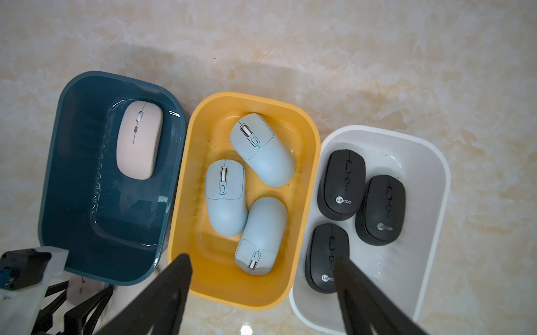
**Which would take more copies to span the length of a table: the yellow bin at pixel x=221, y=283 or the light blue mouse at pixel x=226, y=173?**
the light blue mouse

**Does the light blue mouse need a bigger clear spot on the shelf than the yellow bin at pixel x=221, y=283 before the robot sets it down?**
no

